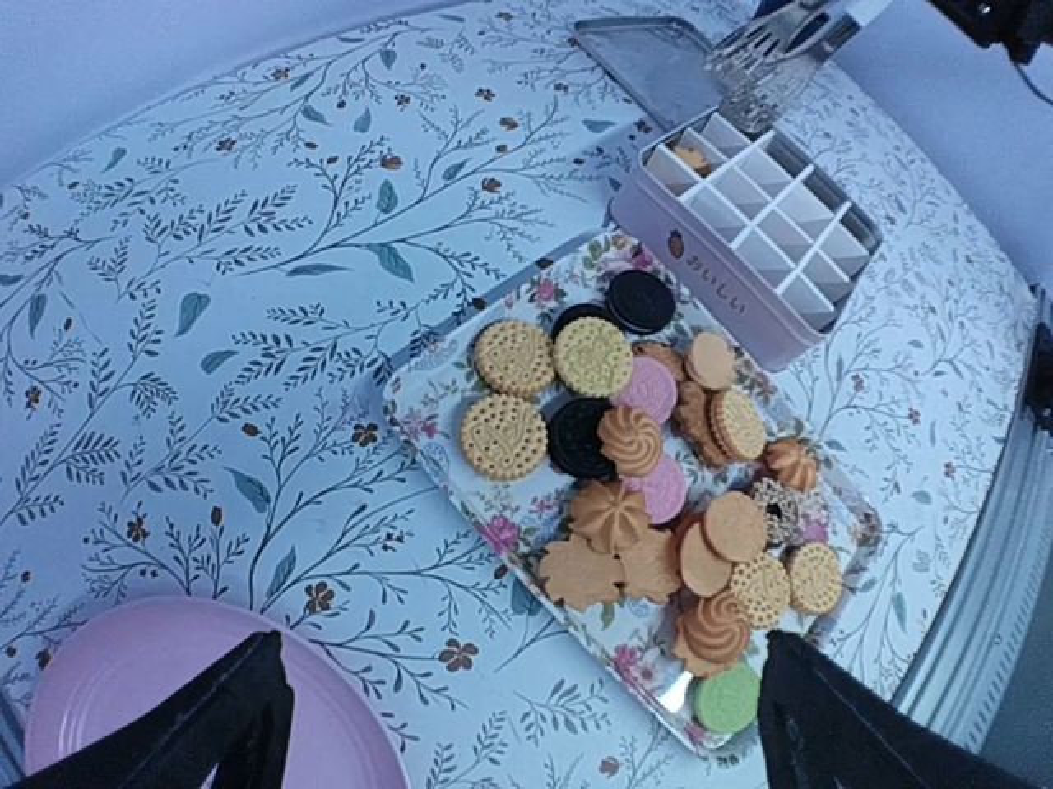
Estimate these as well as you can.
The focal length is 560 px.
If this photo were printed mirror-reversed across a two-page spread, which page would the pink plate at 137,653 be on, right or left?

Right

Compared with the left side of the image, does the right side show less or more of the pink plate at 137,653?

Less

